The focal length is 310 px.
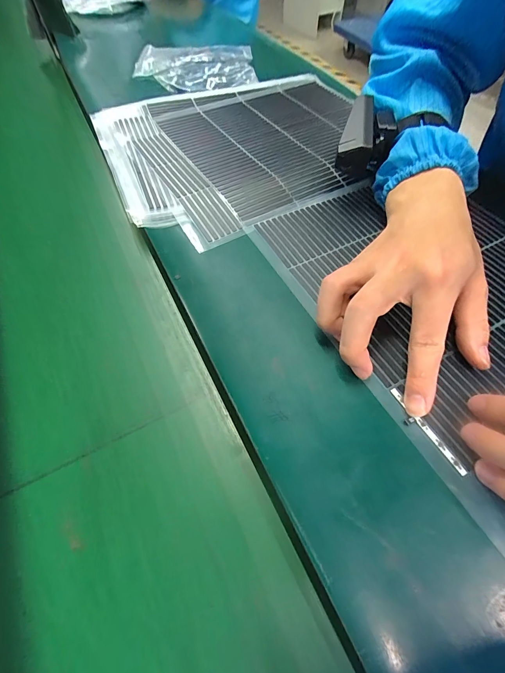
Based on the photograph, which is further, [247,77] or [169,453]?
[247,77]

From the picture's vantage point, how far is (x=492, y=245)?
11.24 inches

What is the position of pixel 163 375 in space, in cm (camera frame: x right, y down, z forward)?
(-6.5, 2.8, 22.7)

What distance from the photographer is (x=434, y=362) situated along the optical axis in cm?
19.4

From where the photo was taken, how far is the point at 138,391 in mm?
220

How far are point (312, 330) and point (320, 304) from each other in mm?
25

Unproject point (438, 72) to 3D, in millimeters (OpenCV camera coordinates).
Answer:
(166, -235, 277)

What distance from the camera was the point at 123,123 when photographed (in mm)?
380

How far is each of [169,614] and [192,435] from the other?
0.090 m

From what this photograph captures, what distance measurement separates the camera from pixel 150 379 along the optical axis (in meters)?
0.225

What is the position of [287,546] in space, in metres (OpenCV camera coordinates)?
(0.019, 0.115, 0.170)

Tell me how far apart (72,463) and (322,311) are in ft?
0.621

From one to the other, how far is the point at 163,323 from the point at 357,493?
18.2 cm

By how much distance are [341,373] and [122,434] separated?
6.01 inches

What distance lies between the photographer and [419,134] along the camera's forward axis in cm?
25.8

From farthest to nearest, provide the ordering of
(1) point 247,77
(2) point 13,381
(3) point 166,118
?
(1) point 247,77, (3) point 166,118, (2) point 13,381

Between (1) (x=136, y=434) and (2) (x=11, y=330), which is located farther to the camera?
(2) (x=11, y=330)

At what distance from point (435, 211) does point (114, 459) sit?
282 millimetres

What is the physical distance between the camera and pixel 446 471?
0.598 ft

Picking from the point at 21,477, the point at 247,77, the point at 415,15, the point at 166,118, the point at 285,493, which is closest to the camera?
the point at 285,493

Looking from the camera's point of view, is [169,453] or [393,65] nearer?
[169,453]

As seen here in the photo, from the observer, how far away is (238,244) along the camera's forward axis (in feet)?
0.932

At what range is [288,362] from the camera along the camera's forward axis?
0.220 meters
